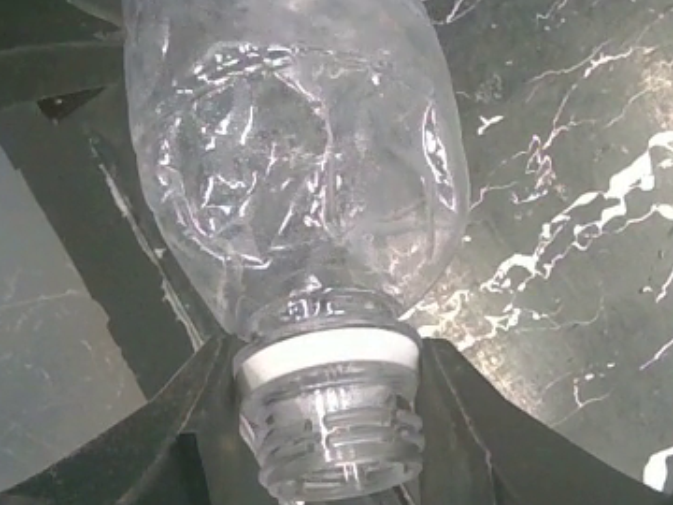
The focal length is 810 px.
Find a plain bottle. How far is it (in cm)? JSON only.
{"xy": [290, 81], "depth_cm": 13.4}
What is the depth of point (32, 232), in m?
0.554
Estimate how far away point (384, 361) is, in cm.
13.1
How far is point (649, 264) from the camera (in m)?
0.442
